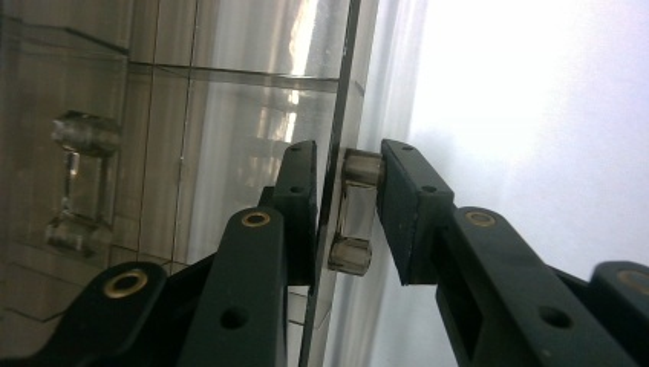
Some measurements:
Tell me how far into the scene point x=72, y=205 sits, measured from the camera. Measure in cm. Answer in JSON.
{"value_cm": 8.1}
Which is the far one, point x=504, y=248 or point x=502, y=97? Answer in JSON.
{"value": "point x=502, y=97"}
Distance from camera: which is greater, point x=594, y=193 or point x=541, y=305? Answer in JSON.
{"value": "point x=594, y=193"}
